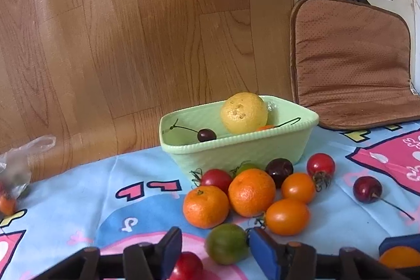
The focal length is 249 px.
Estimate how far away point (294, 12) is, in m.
0.358
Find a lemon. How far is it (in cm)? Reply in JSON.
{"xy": [244, 112], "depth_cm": 32.2}
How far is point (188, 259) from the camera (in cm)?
15.1
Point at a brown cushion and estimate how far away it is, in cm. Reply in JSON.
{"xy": [353, 63], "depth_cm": 42.1}
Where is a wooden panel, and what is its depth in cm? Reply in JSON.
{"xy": [114, 29], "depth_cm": 31.1}
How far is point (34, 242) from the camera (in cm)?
20.7
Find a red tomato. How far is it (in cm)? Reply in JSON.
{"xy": [186, 271], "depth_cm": 14.7}
